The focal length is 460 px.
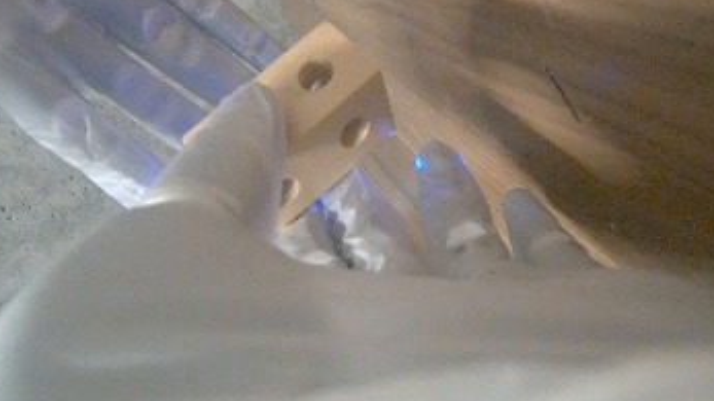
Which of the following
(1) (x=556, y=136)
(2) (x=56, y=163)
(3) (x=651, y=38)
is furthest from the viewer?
(2) (x=56, y=163)

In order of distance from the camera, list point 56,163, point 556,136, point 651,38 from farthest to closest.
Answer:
point 56,163 > point 556,136 > point 651,38

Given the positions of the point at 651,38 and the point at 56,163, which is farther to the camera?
the point at 56,163

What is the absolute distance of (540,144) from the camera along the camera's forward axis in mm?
189

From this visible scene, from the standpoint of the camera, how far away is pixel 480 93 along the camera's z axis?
220 mm

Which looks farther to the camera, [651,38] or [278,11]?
[278,11]

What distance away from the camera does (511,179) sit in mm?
230

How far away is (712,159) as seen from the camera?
0.112 metres

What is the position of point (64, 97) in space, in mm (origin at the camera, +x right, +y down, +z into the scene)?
(-106, -34, 179)

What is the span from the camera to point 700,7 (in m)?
0.101

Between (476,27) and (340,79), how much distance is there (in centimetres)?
9.7

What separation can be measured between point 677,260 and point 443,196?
0.277 feet

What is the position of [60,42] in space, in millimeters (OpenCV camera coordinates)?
(-111, -54, 186)

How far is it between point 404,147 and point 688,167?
11.25 inches

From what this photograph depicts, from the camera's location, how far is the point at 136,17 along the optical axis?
202 mm

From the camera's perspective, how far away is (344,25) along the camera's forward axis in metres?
0.409

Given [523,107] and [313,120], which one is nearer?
[313,120]

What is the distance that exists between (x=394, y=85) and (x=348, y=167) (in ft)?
0.747

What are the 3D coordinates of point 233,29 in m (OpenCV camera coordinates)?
(-0.054, -0.069, 0.216)

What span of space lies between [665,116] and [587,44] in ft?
0.105

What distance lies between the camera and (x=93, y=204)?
74.7 cm

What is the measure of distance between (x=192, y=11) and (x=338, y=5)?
20.8 cm

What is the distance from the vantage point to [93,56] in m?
0.194
